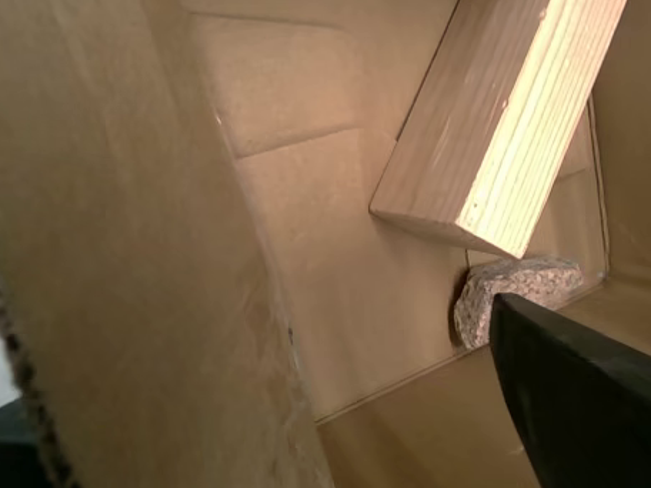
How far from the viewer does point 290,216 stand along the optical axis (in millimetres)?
240

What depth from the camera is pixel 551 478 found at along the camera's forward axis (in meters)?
0.09

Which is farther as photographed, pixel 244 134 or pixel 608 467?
pixel 244 134

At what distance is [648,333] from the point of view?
0.29 meters

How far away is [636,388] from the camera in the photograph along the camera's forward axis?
0.07m

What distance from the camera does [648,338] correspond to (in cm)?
28.9

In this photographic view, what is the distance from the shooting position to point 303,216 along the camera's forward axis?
0.797 ft

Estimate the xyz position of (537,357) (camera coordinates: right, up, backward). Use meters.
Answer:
(0.033, -0.018, -0.088)

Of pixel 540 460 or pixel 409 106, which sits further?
pixel 409 106

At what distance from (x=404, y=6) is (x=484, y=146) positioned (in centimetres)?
9.2

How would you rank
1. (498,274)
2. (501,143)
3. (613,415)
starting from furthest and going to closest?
(498,274), (501,143), (613,415)

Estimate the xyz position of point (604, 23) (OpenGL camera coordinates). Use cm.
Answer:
(11.2, 8.9, -22.2)

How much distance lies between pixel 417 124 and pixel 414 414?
131 mm

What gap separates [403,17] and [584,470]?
222 millimetres

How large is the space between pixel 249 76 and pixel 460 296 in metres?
0.15

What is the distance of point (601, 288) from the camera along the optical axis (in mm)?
343

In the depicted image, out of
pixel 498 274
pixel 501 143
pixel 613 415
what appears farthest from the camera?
pixel 498 274

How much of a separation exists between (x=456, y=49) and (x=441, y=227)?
3.49 inches

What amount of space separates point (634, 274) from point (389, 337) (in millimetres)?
172

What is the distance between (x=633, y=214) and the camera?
0.33 m

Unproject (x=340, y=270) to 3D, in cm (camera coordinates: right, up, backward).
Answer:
(0.7, -1.2, -25.3)

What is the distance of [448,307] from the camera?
28.3 centimetres

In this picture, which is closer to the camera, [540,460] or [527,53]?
[540,460]
